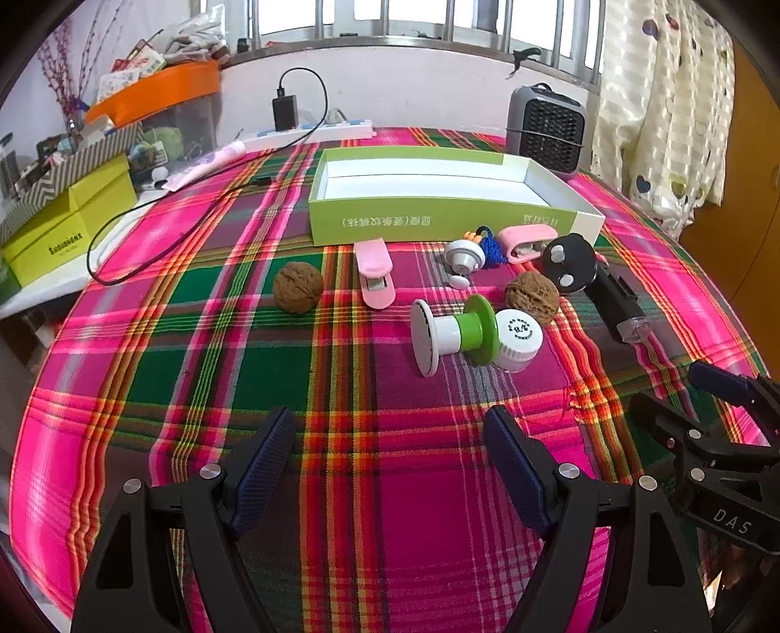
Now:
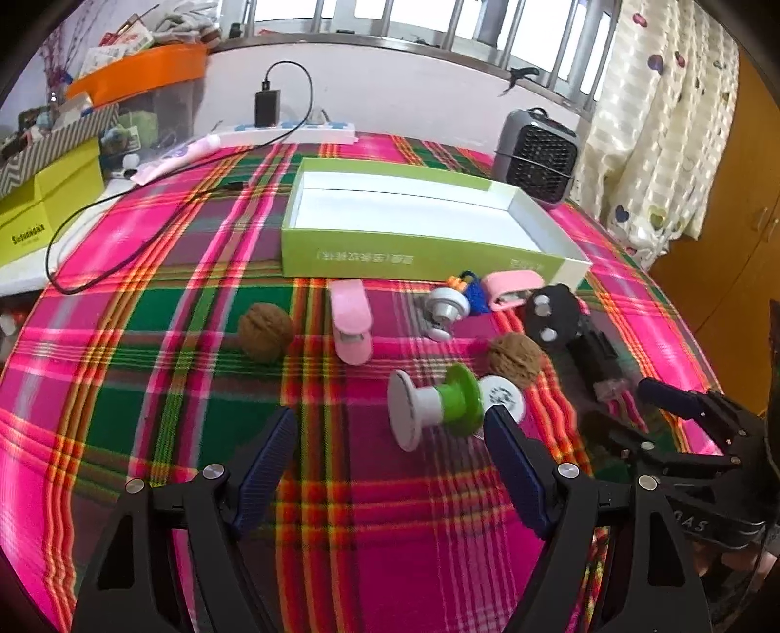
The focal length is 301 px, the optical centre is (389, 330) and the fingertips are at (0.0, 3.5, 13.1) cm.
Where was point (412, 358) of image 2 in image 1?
[435, 304]
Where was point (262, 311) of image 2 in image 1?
[294, 267]
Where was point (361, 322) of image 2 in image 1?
[383, 266]
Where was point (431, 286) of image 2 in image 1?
[450, 243]
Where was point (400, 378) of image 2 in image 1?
[420, 307]
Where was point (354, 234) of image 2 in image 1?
[374, 200]
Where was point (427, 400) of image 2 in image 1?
[446, 328]
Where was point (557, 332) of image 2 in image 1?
[574, 277]
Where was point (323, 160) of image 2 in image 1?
[343, 149]
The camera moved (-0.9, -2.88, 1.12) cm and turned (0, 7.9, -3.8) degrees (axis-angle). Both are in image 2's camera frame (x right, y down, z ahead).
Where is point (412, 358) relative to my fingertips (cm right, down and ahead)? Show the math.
In image 1: (435, 304)
Lens distortion: small
Corrected for the turn = (435, 304) rotated by (0, -7.9, 3.8) degrees = (395, 306)
Disparity in y = 306 − 358 = -52 px
Pixels from centre = 306 − 330 = -24 px
Depth = (focal length × move down − pixels from centre × move ahead) ÷ disparity = (301 × (-2.88) − (-24) × 1.12) ÷ (-52) = (-866.88 − (-26.88)) ÷ (-52) = -840 ÷ (-52) = 16.2 cm
Right of the camera = (x − centre x) × depth ÷ focal length = (412 − 389) × 16.2 ÷ 301 = 1.2 cm
Down from the camera = (y − centre y) × depth ÷ focal length = (358 − 330) × 16.2 ÷ 301 = 1.5 cm
From the fingertips = (right, down, depth) − fingertips = (1.2, 1.5, 16.2) − (0.0, 3.5, 13.1) = (1.2, -2.0, 3.1) cm
Between the fingers? no
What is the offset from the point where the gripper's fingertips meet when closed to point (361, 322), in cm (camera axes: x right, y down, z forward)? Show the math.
In image 1: (383, 266)
Lens distortion: small
Corrected for the turn = (383, 266) rotated by (0, -7.9, 3.8) degrees = (345, 264)
Disparity in y = 264 − 322 = -58 px
Pixels from centre = 264 − 330 = -66 px
Depth = (focal length × move down − pixels from centre × move ahead) ÷ disparity = (301 × (-2.88) − (-66) × 1.12) ÷ (-58) = (-866.88 − (-73.92)) ÷ (-58) = -792.96 ÷ (-58) = 13.7 cm
Right of the camera = (x − centre x) × depth ÷ focal length = (361 − 389) × 13.7 ÷ 301 = -1.3 cm
Down from the camera = (y − centre y) × depth ÷ focal length = (322 − 330) × 13.7 ÷ 301 = -0.4 cm
From the fingertips = (right, down, depth) − fingertips = (-1.3, -0.4, 13.7) − (0.0, 3.5, 13.1) = (-1.3, -3.9, 0.6) cm
Between the fingers? no
